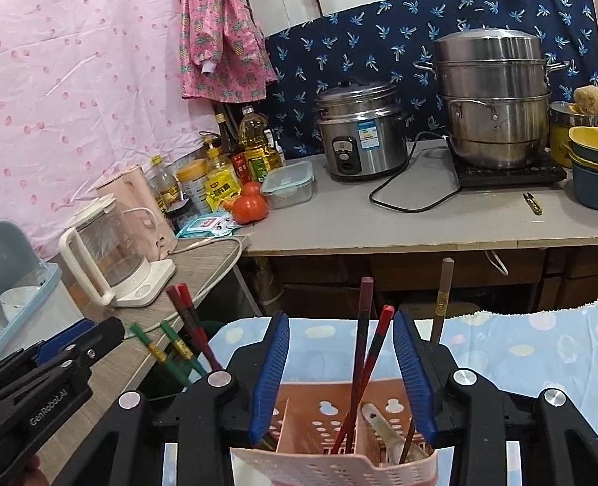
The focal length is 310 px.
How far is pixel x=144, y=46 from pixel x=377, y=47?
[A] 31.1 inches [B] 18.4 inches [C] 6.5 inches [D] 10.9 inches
[A] 31.1 inches
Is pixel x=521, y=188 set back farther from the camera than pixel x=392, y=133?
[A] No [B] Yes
[A] No
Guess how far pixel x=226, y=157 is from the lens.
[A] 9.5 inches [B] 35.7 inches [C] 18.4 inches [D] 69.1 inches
[B] 35.7 inches
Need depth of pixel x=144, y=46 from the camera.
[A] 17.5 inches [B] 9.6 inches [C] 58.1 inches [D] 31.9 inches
[D] 31.9 inches
